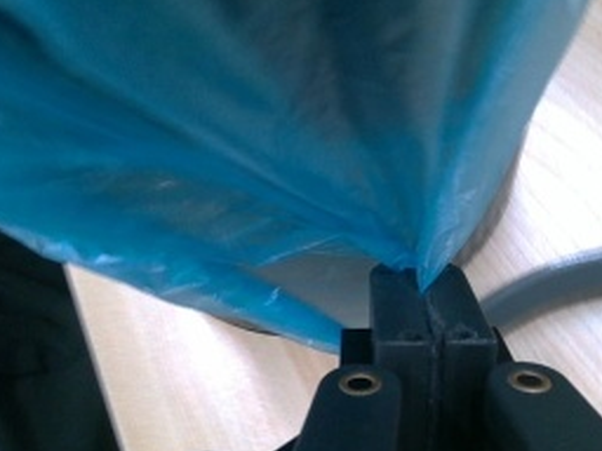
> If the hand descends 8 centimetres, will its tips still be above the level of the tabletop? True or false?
true
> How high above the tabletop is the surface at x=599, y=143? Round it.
0 centimetres
